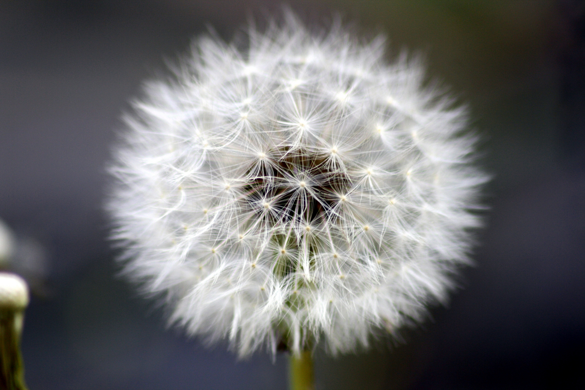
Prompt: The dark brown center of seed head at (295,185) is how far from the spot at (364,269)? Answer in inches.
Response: 0.5 inches.

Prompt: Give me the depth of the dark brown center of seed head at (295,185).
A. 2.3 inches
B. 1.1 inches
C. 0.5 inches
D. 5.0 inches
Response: A. 2.3 inches

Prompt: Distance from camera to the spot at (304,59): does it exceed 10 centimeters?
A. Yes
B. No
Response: B. No

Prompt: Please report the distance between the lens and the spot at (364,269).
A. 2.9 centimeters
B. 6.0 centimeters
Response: B. 6.0 centimeters

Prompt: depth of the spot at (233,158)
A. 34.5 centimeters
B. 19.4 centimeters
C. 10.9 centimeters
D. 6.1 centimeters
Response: D. 6.1 centimeters

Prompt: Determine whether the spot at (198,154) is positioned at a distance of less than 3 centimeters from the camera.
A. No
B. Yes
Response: A. No

